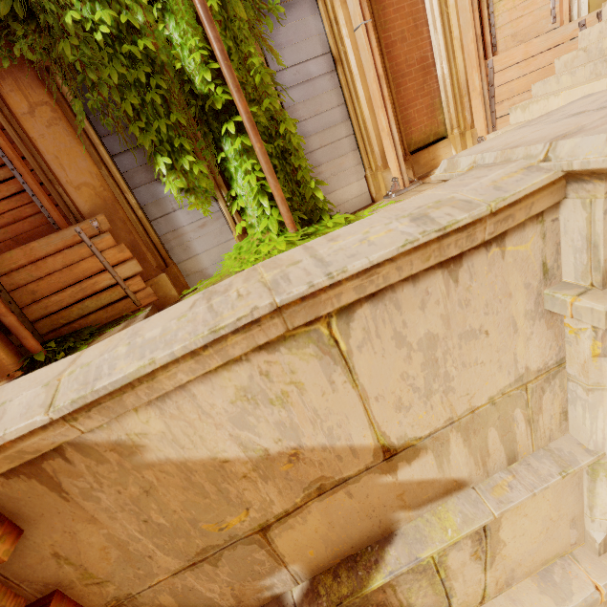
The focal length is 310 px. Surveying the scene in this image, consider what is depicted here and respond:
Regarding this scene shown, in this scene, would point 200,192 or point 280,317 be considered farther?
point 200,192

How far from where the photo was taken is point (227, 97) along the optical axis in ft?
14.8

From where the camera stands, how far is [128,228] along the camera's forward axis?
499cm

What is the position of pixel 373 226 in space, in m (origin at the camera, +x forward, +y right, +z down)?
(0.76, 0.17, -0.19)

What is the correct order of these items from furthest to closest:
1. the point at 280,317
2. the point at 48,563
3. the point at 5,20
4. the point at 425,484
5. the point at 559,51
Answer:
the point at 559,51
the point at 5,20
the point at 425,484
the point at 48,563
the point at 280,317

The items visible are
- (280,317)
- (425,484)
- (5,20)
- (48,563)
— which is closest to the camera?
(280,317)

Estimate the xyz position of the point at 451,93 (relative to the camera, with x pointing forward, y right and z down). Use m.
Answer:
(6.26, 3.03, -4.30)

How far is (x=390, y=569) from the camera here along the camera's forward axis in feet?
3.30

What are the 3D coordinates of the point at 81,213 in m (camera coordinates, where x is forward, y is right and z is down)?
(4.74, -3.44, -1.40)

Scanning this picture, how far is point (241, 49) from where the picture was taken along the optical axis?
15.4 ft

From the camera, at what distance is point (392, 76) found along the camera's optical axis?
609 cm

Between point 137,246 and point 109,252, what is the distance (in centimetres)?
42

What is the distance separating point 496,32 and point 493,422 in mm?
8026

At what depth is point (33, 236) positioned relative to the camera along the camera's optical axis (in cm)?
476

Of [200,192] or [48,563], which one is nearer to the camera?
[48,563]

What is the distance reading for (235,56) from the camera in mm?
4601

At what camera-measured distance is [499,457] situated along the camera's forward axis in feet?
3.56

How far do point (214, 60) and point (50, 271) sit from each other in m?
4.08

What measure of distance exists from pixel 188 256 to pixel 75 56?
3016mm

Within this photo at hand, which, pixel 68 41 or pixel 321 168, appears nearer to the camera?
pixel 68 41

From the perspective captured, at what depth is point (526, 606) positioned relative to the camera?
1270 millimetres

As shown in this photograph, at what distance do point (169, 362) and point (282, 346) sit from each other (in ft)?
0.82

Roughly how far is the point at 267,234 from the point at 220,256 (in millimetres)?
1169
